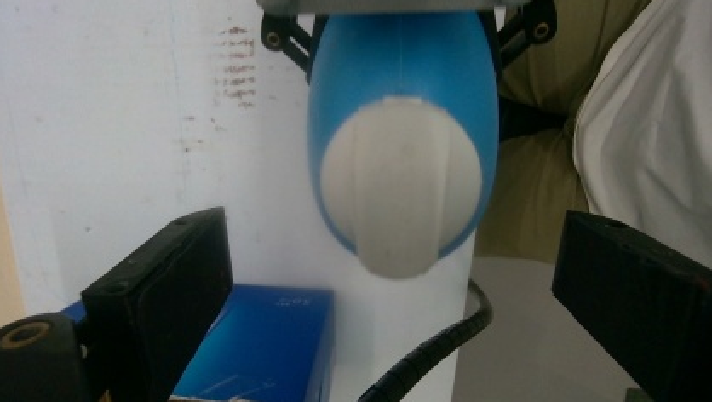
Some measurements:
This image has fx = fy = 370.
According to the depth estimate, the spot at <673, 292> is 6.4 centimeters from the camera.
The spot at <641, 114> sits 37.0 centimeters from the camera.
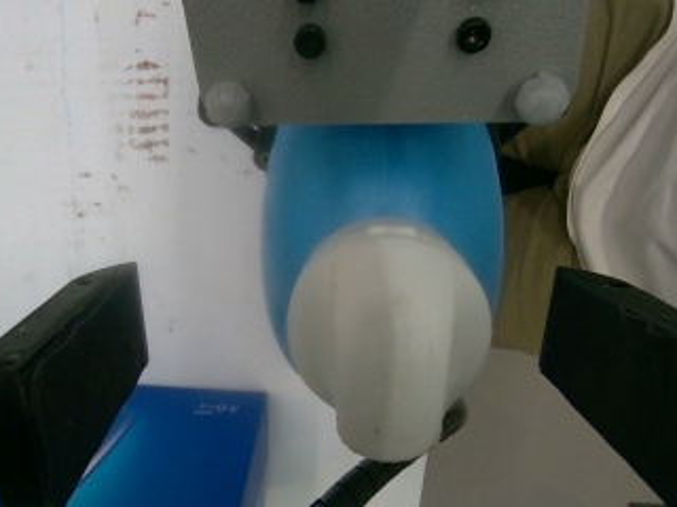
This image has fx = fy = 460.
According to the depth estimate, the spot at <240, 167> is 34.0 centimeters from the camera.
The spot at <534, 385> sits 112.5 centimeters from the camera.
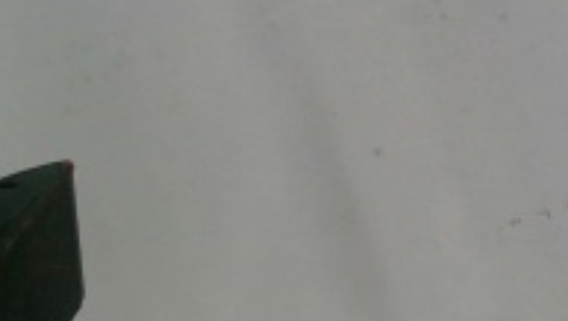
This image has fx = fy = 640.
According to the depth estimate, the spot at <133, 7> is 22.6 centimeters from the camera.
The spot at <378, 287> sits 23.8 centimeters from the camera.
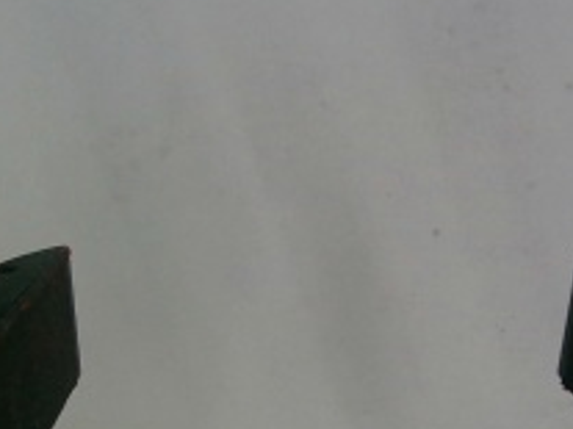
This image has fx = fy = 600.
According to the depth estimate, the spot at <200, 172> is 21.0 centimeters from the camera.
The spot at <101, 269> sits 21.4 centimeters from the camera.
